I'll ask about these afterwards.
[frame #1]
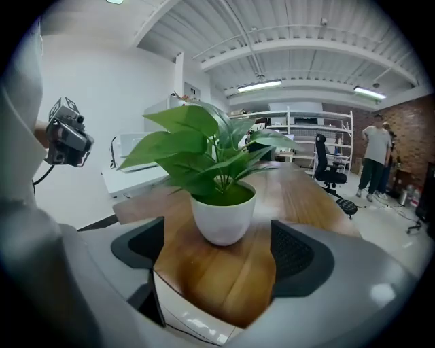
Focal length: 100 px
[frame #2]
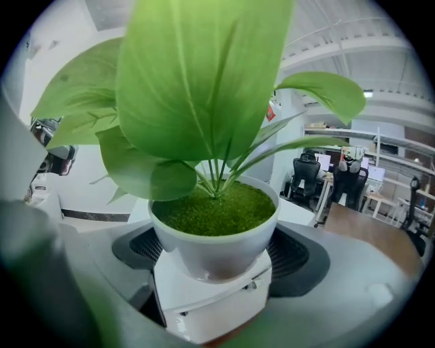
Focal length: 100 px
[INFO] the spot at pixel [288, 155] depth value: 192.7 centimeters
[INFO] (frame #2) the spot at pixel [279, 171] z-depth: 182.3 centimeters
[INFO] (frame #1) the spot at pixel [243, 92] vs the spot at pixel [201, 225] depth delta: 281.5 centimeters
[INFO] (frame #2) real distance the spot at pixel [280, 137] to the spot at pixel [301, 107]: 183.6 centimeters
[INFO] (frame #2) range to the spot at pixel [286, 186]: 217.4 centimeters
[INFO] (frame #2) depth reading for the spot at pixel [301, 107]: 214.8 centimeters
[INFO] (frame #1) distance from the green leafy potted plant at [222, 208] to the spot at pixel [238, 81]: 367.0 centimeters
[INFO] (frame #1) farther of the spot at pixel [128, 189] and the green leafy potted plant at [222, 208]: The spot at pixel [128, 189]
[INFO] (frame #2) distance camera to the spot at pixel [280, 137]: 162.9 centimeters
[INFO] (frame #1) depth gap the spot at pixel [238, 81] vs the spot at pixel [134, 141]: 192.6 centimeters
